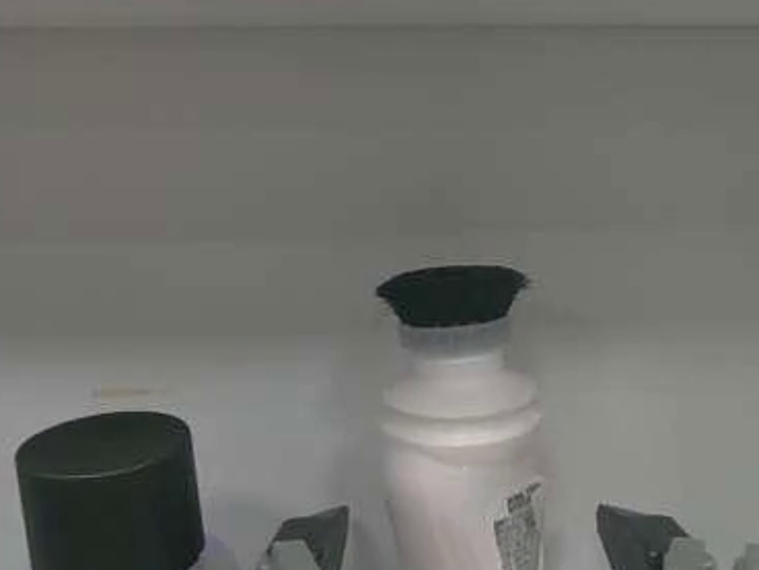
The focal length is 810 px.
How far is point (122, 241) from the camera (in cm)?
21.2
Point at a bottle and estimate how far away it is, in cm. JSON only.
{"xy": [459, 422], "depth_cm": 18.6}
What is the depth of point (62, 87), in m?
0.201
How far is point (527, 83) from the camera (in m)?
0.210
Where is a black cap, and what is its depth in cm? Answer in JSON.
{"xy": [107, 480], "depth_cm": 15.0}
